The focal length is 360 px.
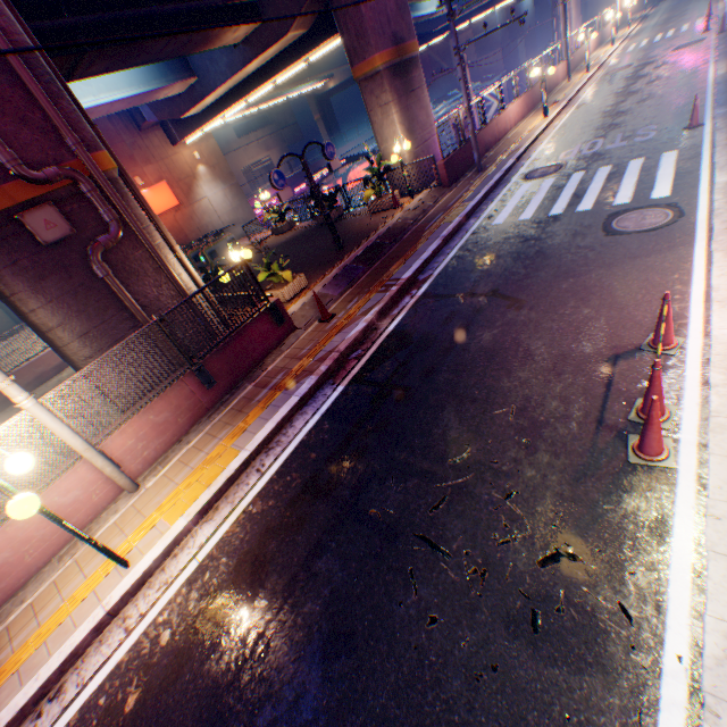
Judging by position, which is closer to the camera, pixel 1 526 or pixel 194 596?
pixel 194 596

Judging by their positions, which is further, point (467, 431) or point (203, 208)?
point (203, 208)

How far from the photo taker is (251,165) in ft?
190

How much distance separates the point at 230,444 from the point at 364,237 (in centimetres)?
935

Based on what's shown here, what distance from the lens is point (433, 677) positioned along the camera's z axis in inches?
127

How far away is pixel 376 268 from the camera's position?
36.0 ft

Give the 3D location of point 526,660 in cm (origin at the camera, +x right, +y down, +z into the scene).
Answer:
(138, 252, 309)

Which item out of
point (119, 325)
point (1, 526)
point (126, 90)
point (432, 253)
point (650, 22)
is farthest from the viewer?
point (650, 22)

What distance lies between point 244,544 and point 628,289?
7429mm

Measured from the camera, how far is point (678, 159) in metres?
9.48

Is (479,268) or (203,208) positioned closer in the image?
(479,268)

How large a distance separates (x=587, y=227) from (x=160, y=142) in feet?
85.9

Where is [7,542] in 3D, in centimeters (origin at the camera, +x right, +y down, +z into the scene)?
(-550, 276, 562)

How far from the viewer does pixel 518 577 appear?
3.58 meters

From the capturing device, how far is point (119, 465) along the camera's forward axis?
261 inches

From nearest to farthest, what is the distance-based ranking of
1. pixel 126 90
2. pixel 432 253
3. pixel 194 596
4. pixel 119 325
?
pixel 194 596 → pixel 119 325 → pixel 432 253 → pixel 126 90

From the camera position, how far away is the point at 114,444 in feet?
21.7

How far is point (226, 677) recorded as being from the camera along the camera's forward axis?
3.87 m

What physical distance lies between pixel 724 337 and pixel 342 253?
10356 millimetres

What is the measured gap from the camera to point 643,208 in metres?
8.21

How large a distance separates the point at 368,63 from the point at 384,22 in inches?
54.5

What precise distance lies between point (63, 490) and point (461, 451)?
654 centimetres

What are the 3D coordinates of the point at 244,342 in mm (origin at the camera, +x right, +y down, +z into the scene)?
(-2755, -488, 8438)
